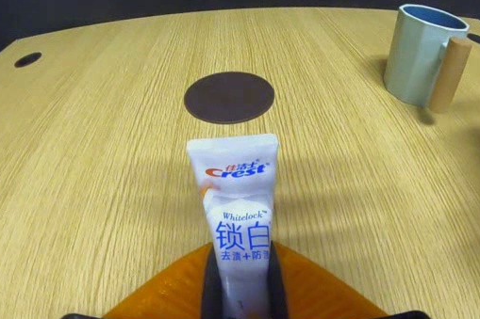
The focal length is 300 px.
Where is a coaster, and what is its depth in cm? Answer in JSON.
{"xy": [229, 96], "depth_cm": 30.0}
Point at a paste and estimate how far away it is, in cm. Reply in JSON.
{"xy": [237, 197], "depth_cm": 13.7}
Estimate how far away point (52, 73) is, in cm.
36.6
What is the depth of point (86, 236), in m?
0.176
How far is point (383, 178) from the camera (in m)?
0.209
